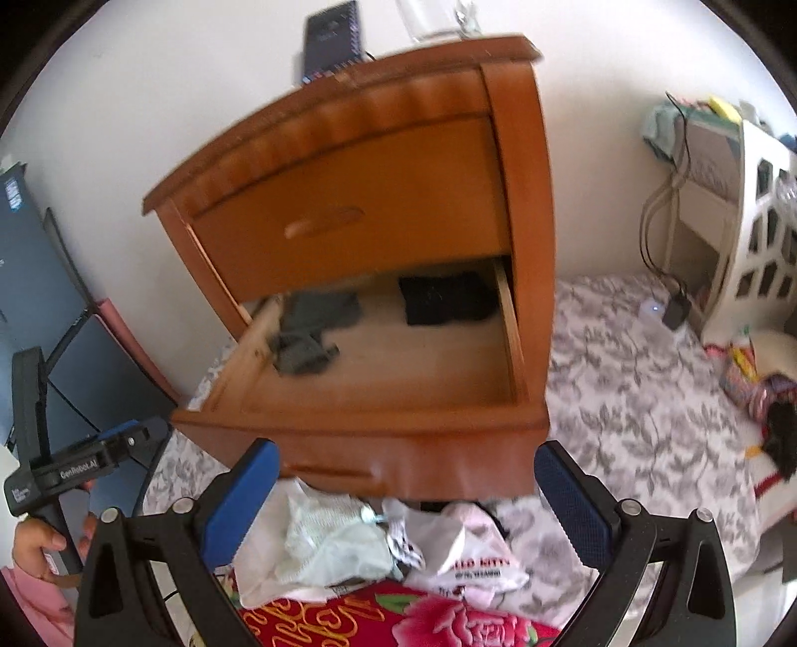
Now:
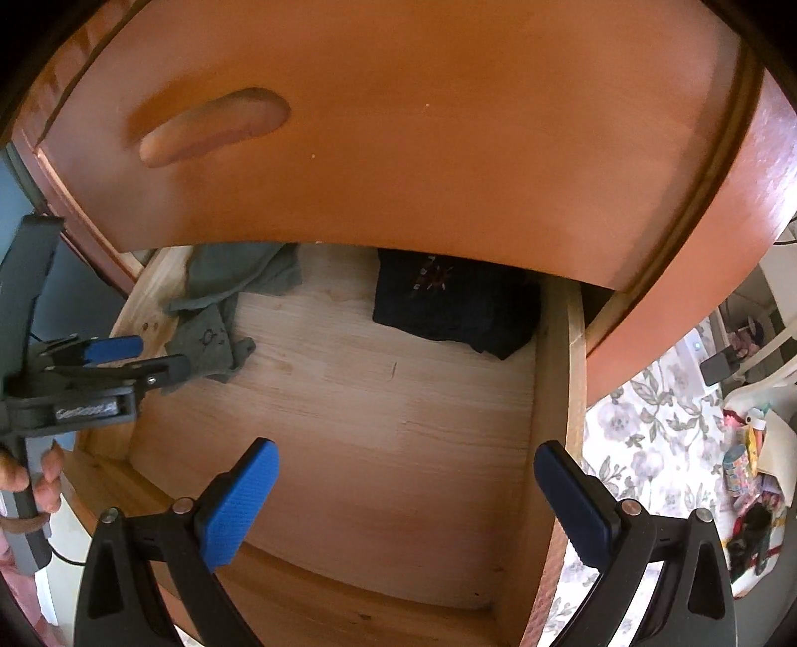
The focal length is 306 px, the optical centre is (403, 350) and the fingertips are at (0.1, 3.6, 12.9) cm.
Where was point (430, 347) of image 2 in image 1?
[442, 329]
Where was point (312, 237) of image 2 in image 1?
[373, 267]
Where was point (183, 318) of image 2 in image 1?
[282, 348]
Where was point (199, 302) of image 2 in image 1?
[299, 332]
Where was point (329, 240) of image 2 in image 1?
[382, 267]
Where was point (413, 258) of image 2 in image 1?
[421, 287]
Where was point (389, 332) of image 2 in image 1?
[417, 327]
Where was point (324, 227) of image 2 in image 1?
[379, 260]
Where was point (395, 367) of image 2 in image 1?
[425, 342]
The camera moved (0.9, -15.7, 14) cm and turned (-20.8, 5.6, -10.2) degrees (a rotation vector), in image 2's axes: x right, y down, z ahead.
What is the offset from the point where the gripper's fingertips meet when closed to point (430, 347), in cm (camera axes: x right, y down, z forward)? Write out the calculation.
In image 1: (442, 329)
Lens distortion: small
Without the rotation = (442, 329) rotated by (20.8, -5.6, 10.2) degrees = (428, 216)
Parallax in y = 216 - 347 = -131 px
Pixels from centre = 216 - 350 = -134 px
Depth = (focal length × move down - pixels from centre × move ahead) / parallax = (306 × (-15.7) - (-134) × 14) / (-131) = (-4804.2 - (-1876)) / (-131) = -2928.2 / (-131) = 22.4 cm
Right of the camera = (x - centre x) × depth / focal length = (430 - 403) × 22.4 / 306 = 2.0 cm
Down from the camera = (y - centre y) × depth / focal length = (347 - 350) × 22.4 / 306 = -0.2 cm
Offset = (right, down, depth) - fingertips = (2.0, -0.2, 22.4) - (0.1, 3.6, 12.9) = (1.9, -3.8, 9.5) cm
Would the fingertips close on that exact spot? no
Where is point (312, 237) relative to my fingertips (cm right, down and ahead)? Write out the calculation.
In image 1: (373, 267)
Lens distortion: small
Without the rotation = (373, 267) rotated by (20.8, -5.6, 10.2) degrees = (363, 118)
Parallax in y = 118 - 237 = -119 px
Pixels from centre = 118 - 350 = -232 px
Depth = (focal length × move down - pixels from centre × move ahead) / parallax = (306 × (-15.7) - (-232) × 14) / (-119) = (-4804.2 - (-3248)) / (-119) = -1556.2 / (-119) = 13.1 cm
Right of the camera ≈ -4.2 cm
Down from the camera ≈ -5.2 cm
Offset = (right, down, depth) - fingertips = (-4.2, -5.2, 13.1) - (0.1, 3.6, 12.9) = (-4.3, -8.8, 0.2) cm
Would the fingertips close on that exact spot? no
